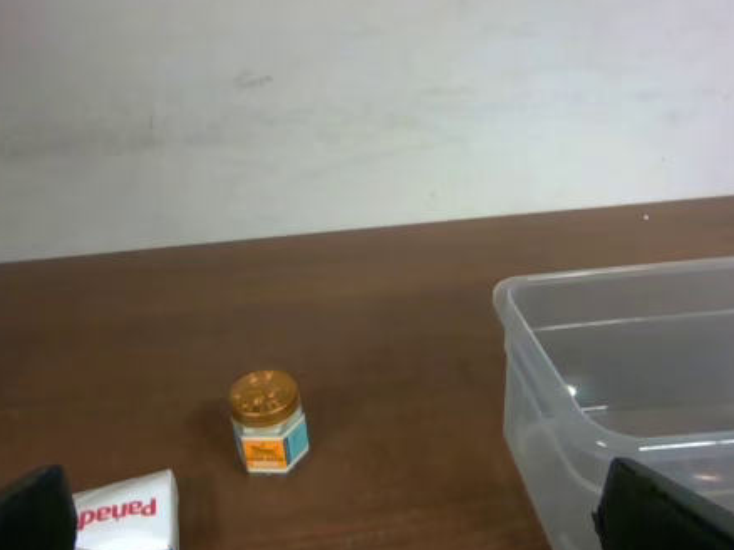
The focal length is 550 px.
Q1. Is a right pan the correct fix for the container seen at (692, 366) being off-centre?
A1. yes

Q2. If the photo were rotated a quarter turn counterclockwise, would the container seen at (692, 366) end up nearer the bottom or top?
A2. top

